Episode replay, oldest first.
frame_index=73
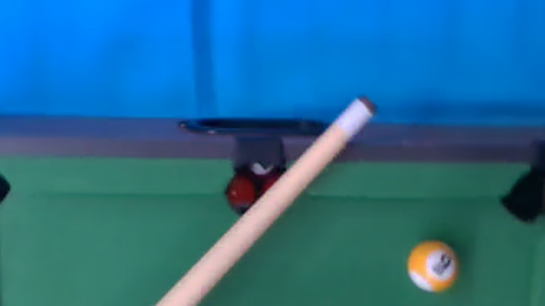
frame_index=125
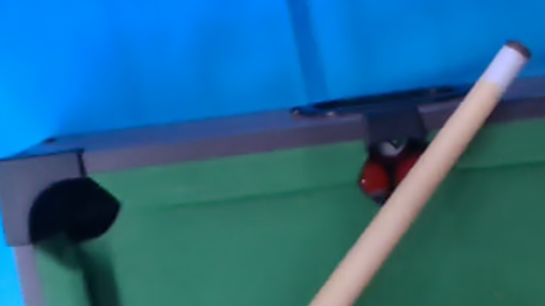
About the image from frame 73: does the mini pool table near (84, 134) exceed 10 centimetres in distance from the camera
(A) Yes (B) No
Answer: A
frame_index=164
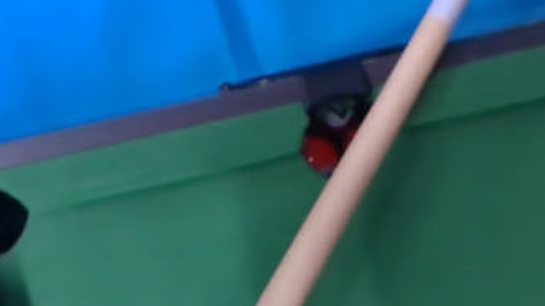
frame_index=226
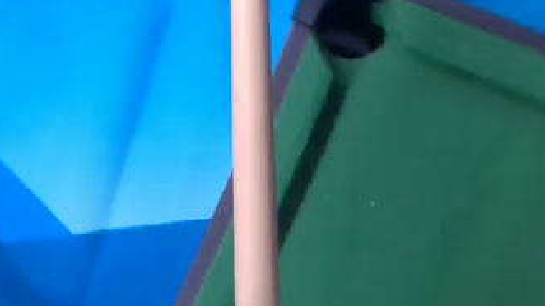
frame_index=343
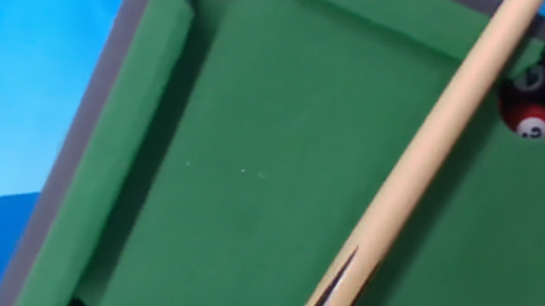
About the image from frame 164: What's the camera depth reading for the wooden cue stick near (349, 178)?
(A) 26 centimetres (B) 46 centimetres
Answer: A
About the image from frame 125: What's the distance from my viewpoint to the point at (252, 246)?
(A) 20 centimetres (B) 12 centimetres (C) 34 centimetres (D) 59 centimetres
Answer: C
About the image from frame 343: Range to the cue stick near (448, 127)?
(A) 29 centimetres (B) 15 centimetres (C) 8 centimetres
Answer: A
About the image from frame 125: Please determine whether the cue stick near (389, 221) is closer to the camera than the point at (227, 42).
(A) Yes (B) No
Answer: A
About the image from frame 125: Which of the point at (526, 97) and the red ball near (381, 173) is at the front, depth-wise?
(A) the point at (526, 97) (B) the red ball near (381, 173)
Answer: A
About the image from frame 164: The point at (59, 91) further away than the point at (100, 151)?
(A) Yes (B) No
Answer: A
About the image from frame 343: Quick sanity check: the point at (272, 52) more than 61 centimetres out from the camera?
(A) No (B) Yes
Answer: A
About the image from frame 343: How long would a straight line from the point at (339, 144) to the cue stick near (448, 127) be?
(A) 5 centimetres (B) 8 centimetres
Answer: A
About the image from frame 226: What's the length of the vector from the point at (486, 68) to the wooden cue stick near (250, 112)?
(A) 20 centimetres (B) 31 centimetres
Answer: A
